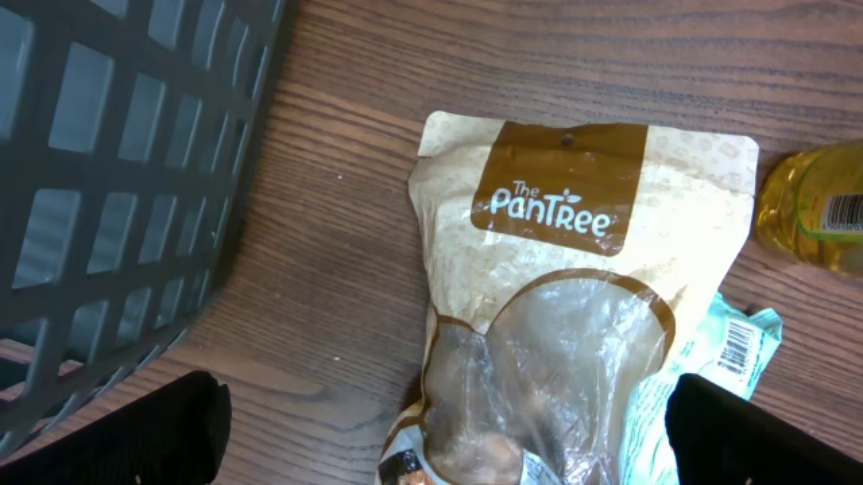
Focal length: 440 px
For the teal packet @ 726,354 to come early in a sideways sweep across the picture, which side should the sweep start on, right or left?
Answer: Right.
Is a small leftward camera yaw a good way to centre the tan snack bag @ 585,217?
Answer: No.
Would a rule saying the gripper must be to the right of the teal packet @ 726,354, in the camera's view, be satisfied?
Answer: No.
